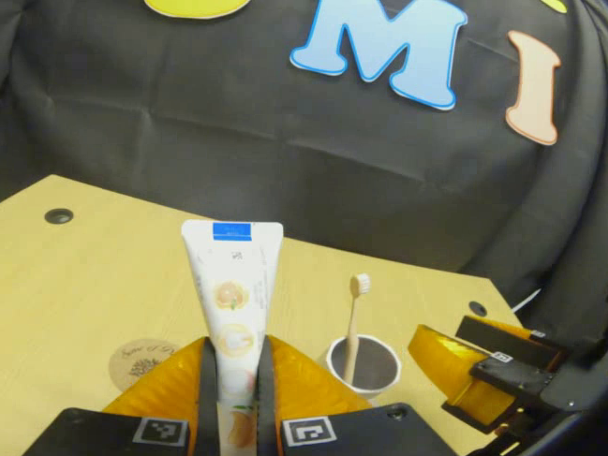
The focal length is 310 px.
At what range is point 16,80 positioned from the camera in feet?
1.620

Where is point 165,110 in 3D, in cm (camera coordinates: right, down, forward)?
(-32.3, -32.1, 61.4)

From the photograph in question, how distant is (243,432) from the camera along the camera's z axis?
0.096 metres

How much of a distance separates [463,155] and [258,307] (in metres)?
0.757

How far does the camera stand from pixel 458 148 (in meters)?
0.676

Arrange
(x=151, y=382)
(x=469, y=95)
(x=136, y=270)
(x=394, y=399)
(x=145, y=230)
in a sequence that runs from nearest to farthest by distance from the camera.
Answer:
(x=151, y=382)
(x=394, y=399)
(x=136, y=270)
(x=145, y=230)
(x=469, y=95)

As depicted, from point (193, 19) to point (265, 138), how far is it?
0.394 metres

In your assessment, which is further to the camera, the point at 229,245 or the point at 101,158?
the point at 101,158

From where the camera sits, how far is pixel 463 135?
659 mm

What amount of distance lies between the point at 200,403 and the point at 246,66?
0.710 m

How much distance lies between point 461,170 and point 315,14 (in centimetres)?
56.6

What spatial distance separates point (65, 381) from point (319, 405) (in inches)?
12.02

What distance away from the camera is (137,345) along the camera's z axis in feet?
0.978

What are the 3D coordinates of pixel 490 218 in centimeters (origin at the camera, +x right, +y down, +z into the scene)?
(55.8, -1.7, 76.5)

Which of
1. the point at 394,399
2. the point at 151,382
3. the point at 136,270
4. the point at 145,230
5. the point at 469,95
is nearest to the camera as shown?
the point at 151,382

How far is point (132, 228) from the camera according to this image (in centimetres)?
50.8

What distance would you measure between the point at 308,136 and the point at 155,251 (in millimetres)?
442

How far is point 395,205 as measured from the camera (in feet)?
2.452

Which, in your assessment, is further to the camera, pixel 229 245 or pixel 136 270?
pixel 136 270

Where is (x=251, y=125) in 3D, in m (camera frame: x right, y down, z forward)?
(-0.114, -0.270, 0.648)

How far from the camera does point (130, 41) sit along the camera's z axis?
0.522 m

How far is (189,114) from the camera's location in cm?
62.5
